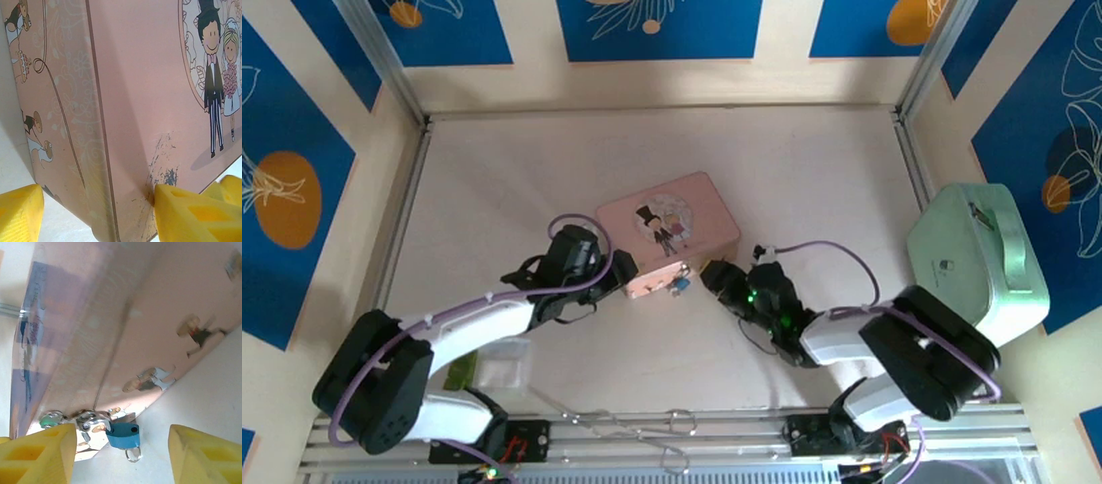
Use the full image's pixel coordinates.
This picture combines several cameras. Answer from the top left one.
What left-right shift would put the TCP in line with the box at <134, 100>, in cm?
1.5 cm to the right
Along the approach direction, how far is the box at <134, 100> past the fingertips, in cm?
Approximately 0.6 cm
